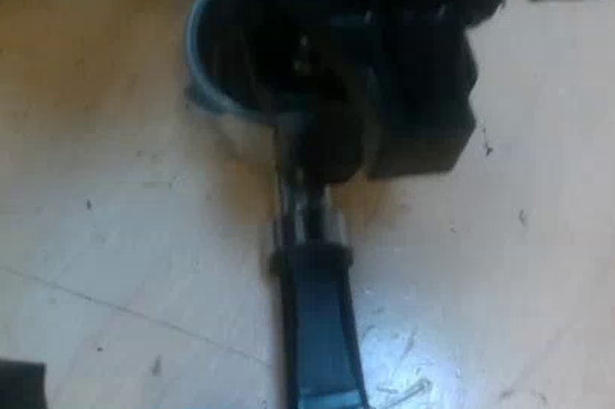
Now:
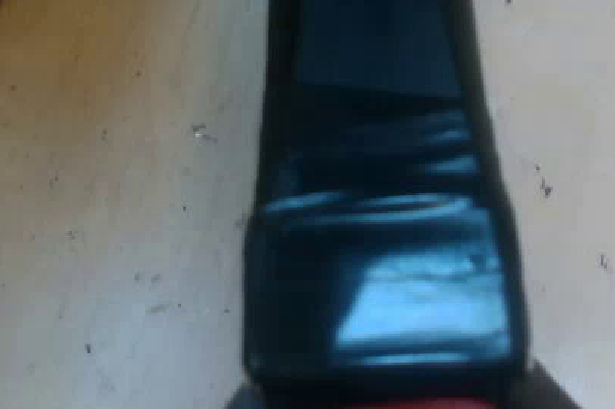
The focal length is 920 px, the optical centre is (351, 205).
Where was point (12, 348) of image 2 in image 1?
[26, 193]
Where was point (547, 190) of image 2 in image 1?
[488, 150]
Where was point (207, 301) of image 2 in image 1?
[194, 186]
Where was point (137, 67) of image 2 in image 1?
out of view
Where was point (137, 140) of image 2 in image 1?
[157, 42]
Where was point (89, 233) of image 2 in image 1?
[104, 111]
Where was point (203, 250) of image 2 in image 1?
[198, 143]
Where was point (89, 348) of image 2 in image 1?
[90, 205]
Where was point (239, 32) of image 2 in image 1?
out of view
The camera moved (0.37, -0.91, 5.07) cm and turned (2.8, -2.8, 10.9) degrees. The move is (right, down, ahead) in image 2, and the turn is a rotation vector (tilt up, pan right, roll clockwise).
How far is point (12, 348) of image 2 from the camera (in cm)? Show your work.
In image 1: (26, 193)
Lens distortion: small
With the camera's turn undone = (26, 193) rotated by (-2.8, 2.8, -10.9) degrees = (83, 294)
Disparity in x = 83 - 12 = 71 px
Pixels from centre = 83 - 351 = -268 px
Depth = (focal length × move right - pixels from centre × move ahead) / disparity = (920 × 0.37 - (-268) × 5.07) / 71 = (340.4 - (-1358.76)) / 71 = 1699.16 / 71 = 23.9 cm
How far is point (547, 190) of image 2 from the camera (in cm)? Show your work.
In image 1: (488, 150)
Lens distortion: small
With the camera's turn undone = (488, 150) rotated by (-2.8, 2.8, -10.9) degrees = (525, 165)
Disparity in y = 165 - 190 = -25 px
Pixels from centre = 165 - 205 = -40 px
Depth = (focal length × move down - pixels from centre × move ahead) / disparity = (920 × (-0.91) - (-40) × 5.07) / (-25) = (-837.2 - (-202.8)) / (-25) = -634.4 / (-25) = 25.4 cm
